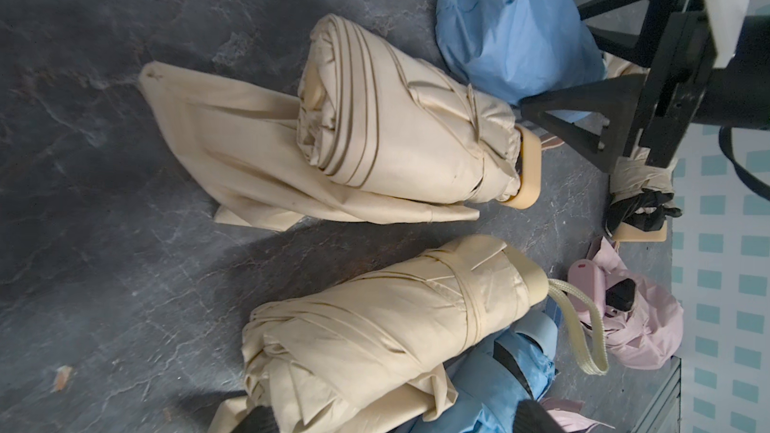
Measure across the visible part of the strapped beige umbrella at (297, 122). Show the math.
Physical size ≈ 17.2 cm
Edges: (161, 130), (511, 111)
Size in pixels = √((511 - 161)² + (130 - 111)²) = 351 px
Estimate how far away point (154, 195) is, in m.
0.129
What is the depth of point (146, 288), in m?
0.130
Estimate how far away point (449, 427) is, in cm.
18.7
